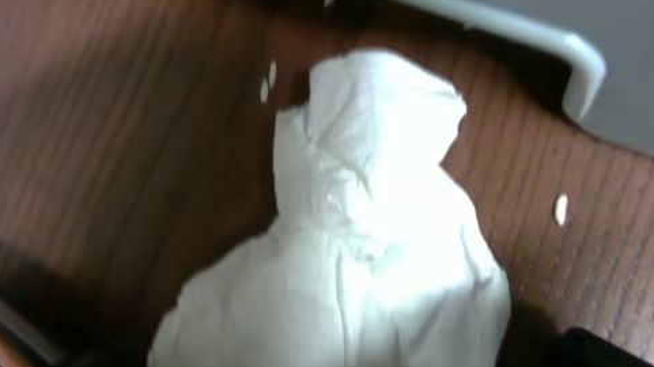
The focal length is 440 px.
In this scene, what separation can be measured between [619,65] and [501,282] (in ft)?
0.149

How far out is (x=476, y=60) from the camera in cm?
10.9

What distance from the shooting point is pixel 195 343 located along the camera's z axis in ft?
0.294

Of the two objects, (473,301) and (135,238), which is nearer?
(473,301)

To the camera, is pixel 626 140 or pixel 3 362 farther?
pixel 3 362

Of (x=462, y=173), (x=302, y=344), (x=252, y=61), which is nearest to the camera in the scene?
(x=302, y=344)

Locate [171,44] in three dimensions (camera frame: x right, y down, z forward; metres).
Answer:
(-0.047, -0.042, 0.138)

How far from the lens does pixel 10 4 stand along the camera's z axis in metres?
0.161

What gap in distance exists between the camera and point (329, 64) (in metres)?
0.104

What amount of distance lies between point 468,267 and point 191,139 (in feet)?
0.279

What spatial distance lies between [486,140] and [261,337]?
0.224ft

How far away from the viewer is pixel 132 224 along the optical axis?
0.430ft

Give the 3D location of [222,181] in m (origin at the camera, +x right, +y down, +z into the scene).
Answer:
(-0.029, 0.000, 0.125)

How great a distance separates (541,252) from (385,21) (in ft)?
0.232

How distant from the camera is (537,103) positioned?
0.340 feet

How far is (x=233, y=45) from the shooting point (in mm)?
131

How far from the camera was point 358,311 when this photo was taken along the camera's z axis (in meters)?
0.084
